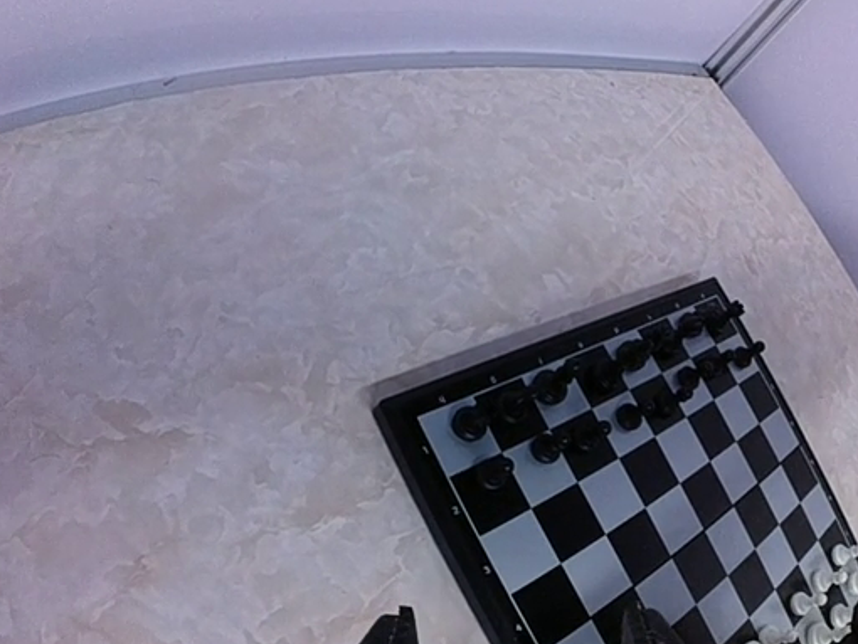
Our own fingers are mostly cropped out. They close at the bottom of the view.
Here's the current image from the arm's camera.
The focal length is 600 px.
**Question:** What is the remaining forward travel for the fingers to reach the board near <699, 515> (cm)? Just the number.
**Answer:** 18.9

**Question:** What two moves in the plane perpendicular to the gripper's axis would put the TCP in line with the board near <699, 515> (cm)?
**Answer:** right 11.0, down 14.8

